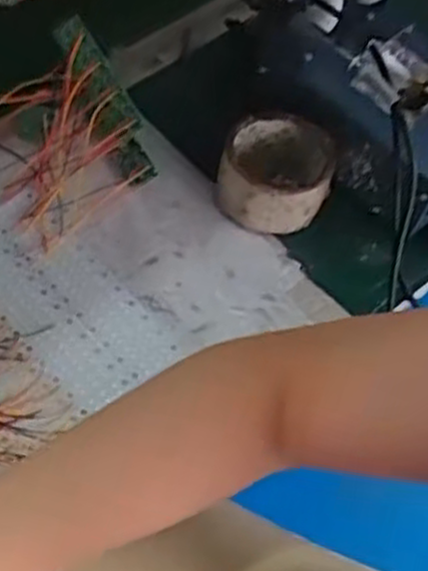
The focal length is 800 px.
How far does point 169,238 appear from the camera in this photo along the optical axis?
0.637m

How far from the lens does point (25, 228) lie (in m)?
0.622

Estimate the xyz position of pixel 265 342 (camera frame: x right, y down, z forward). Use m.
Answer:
(0.028, 0.032, 0.445)

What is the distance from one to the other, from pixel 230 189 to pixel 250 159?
0.184 feet

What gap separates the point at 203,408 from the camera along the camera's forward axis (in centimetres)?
42.2

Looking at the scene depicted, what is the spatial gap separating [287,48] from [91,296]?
0.816 feet

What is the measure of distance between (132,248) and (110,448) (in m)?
0.247

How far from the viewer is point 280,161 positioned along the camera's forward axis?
0.692 meters

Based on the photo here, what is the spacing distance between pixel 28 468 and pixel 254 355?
0.136 meters

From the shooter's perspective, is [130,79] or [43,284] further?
[130,79]

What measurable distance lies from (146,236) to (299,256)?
121 millimetres

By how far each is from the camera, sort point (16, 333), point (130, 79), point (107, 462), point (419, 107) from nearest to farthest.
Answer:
point (107, 462), point (16, 333), point (419, 107), point (130, 79)

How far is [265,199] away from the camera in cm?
62.8

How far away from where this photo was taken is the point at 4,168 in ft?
2.147

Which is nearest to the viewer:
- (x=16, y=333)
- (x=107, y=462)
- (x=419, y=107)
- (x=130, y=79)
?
(x=107, y=462)

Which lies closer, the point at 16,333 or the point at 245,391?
the point at 245,391

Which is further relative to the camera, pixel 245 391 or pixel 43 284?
pixel 43 284

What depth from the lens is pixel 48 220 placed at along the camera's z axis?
0.628 meters

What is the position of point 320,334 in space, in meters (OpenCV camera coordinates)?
(0.054, 0.026, 0.422)

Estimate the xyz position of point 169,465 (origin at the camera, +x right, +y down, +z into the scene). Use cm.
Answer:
(-2.3, 9.5, 41.4)

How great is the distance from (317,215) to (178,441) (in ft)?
0.976

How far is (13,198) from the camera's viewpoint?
63.9cm

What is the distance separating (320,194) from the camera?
639 millimetres
